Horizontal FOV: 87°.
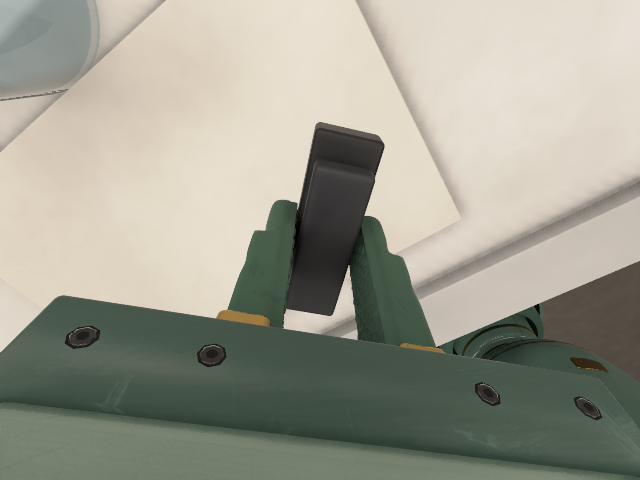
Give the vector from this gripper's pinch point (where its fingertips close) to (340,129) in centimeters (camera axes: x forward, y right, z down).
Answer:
(-2.8, 0.6, -3.5)

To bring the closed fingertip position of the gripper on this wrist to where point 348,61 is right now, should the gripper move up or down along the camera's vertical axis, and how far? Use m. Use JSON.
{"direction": "up", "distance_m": 0.136}

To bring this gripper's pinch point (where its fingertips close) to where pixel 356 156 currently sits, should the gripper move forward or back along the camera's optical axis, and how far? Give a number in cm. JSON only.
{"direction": "back", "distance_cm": 2.9}

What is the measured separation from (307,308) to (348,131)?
2.93 inches

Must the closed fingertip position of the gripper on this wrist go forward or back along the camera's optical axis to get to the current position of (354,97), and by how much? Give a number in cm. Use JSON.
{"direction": "forward", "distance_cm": 12.9}

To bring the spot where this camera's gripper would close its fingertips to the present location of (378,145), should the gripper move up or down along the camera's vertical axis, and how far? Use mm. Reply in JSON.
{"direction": "up", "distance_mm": 28}

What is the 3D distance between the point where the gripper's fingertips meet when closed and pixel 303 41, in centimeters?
18.4

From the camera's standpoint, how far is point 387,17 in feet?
0.870

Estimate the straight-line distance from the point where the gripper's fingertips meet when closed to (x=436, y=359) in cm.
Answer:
9.3

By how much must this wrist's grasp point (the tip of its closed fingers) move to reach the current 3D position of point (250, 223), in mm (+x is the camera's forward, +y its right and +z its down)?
(186, -71, -11)

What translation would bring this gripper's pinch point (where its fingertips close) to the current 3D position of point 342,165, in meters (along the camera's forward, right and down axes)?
(-0.032, 0.006, -0.021)

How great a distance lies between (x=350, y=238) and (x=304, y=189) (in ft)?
0.085

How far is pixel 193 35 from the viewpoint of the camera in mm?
259

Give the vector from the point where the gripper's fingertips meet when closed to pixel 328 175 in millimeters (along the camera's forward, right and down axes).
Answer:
(-36, 1, -17)

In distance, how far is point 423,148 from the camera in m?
0.303

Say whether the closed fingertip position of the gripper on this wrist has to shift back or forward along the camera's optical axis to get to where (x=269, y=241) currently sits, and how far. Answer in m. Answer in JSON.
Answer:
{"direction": "back", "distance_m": 0.039}

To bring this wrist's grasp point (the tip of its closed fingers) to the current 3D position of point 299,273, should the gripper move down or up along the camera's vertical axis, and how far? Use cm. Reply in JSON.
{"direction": "down", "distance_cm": 1.9}

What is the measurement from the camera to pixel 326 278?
0.138 meters

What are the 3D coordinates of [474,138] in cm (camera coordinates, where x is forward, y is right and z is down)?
(31.2, 14.2, -9.3)

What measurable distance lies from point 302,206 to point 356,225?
0.023m
